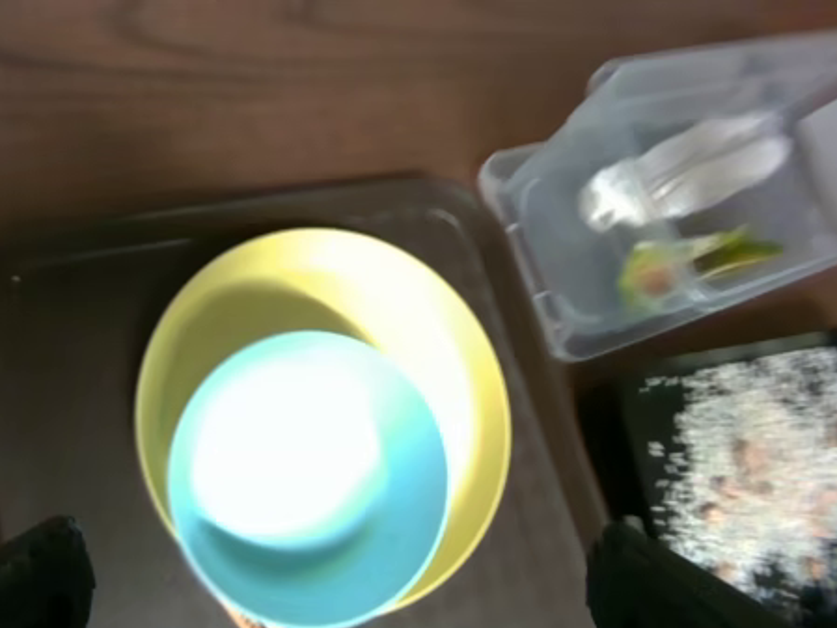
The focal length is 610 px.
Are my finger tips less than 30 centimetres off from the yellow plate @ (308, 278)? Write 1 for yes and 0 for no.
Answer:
1
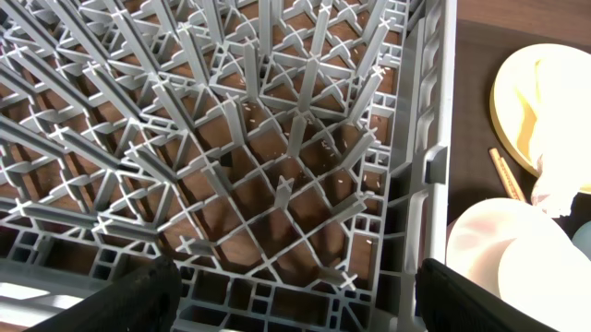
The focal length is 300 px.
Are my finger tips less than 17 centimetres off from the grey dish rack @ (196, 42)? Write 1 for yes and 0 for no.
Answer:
0
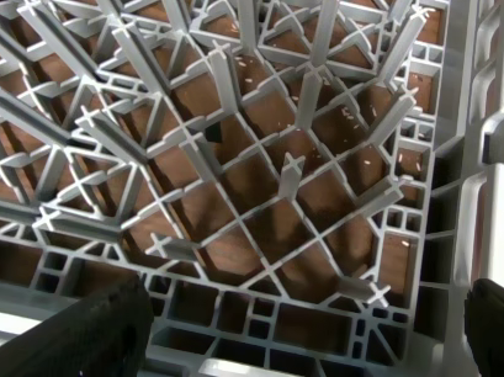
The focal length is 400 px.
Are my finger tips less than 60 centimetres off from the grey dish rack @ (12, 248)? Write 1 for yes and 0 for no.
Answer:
1
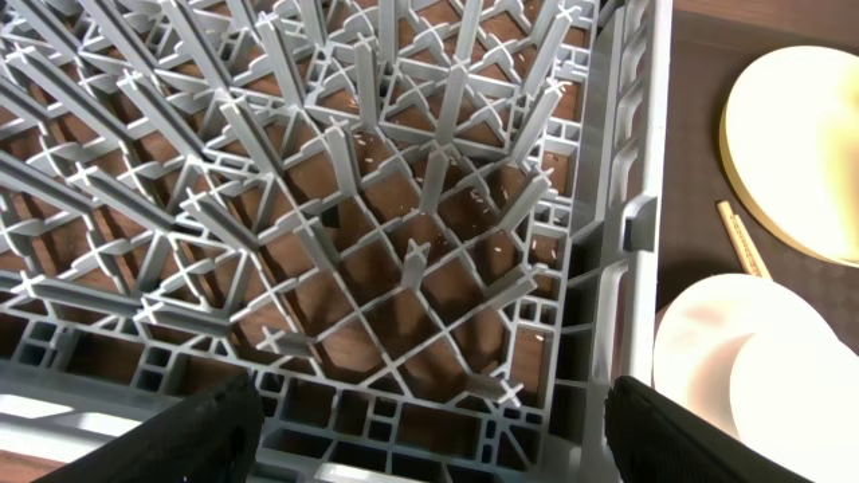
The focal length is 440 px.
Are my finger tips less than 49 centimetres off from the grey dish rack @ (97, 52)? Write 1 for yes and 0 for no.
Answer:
1
